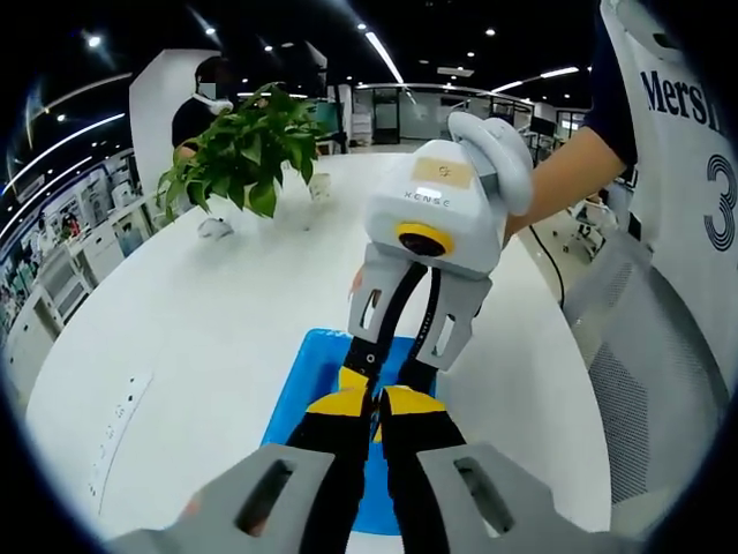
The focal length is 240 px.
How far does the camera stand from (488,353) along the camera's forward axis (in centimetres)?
25.5

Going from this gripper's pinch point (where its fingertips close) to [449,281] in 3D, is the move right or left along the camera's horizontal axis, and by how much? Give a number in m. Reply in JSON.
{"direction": "right", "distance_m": 0.043}

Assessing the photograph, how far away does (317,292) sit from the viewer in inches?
14.01

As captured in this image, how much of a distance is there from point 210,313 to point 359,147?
20.796 ft

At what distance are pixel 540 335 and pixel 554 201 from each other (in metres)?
0.184

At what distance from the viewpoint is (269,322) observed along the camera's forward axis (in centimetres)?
30.7

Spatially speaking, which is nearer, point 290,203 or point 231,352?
point 231,352

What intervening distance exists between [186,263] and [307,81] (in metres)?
1.597

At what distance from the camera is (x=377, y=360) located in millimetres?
152

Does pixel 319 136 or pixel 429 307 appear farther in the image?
pixel 319 136

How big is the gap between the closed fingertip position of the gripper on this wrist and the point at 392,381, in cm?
12.6

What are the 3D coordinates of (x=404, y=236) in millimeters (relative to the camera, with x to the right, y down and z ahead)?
(14, -19, 108)

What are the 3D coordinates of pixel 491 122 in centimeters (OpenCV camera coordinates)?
(5.8, -7.6, 9.1)

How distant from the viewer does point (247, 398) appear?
21.4 centimetres

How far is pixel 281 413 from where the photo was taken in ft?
0.533

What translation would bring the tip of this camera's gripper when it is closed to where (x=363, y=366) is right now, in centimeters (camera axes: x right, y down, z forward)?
(-1.0, -0.1, 3.5)

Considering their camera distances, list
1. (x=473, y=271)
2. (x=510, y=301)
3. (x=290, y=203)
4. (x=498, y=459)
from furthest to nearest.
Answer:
(x=290, y=203)
(x=510, y=301)
(x=473, y=271)
(x=498, y=459)

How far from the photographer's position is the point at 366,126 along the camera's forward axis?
549.1 cm

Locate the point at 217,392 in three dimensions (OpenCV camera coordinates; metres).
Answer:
(-0.179, 0.131, 0.214)

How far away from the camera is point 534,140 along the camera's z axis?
3.732m

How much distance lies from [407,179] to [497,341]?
251mm

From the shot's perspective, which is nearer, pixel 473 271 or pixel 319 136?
pixel 473 271

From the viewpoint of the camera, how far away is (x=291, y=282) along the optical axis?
38.0cm

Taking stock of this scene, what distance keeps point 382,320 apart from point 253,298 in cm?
27.4

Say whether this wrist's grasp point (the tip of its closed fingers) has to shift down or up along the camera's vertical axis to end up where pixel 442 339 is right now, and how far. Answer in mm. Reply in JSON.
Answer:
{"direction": "up", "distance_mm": 20}

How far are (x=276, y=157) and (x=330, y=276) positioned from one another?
0.267 meters

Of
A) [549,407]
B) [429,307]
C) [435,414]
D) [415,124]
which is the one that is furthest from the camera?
[415,124]
